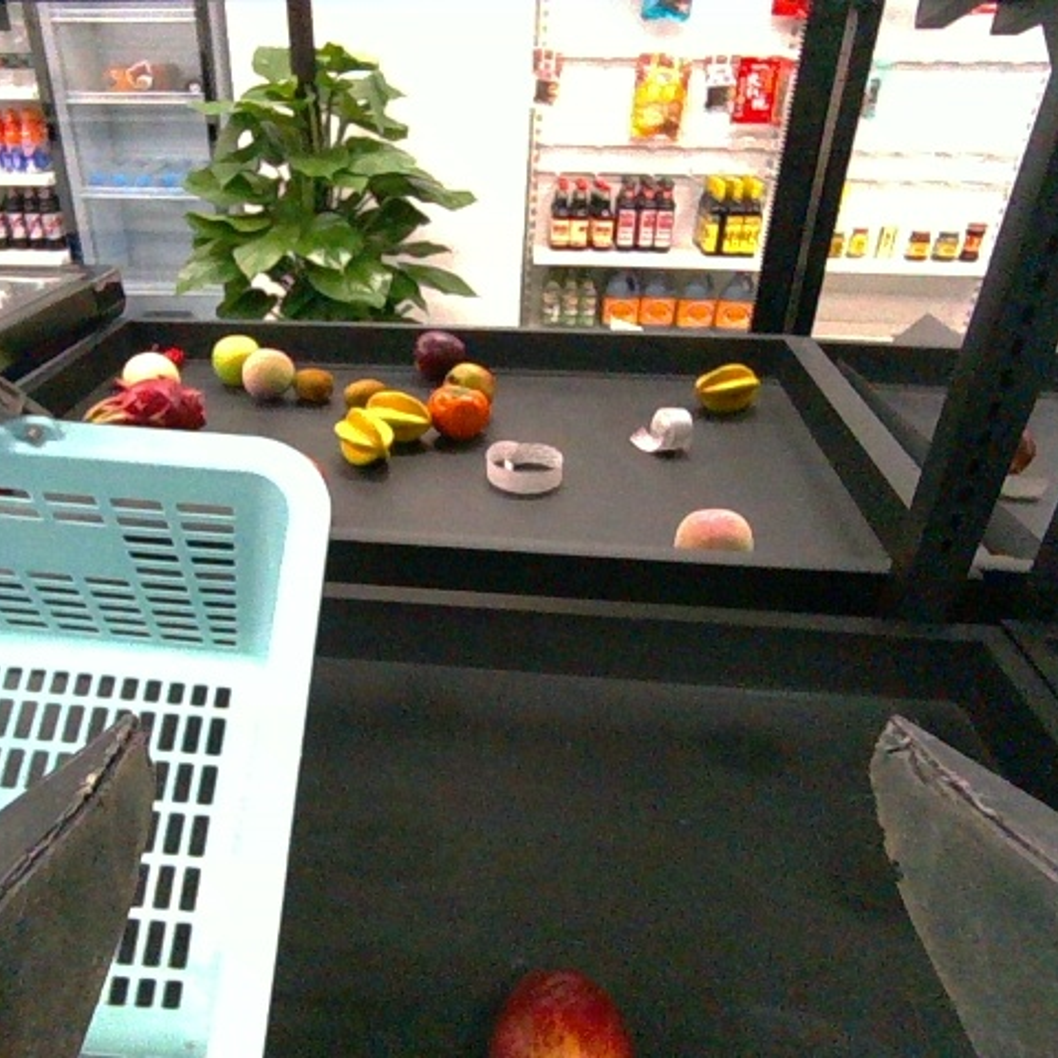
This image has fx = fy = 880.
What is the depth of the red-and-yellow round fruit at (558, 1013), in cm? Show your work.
Physical span ≈ 6.7 cm
Endpoints: (499, 1013), (620, 1013)
Span in the image = 620 - 499 = 121 px
Depth = focal length · physical span / span in the image = 880 · 6.7 / 121 = 48.7 cm
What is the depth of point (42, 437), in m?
0.368
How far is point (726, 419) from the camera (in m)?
1.339
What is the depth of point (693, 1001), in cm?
55.2
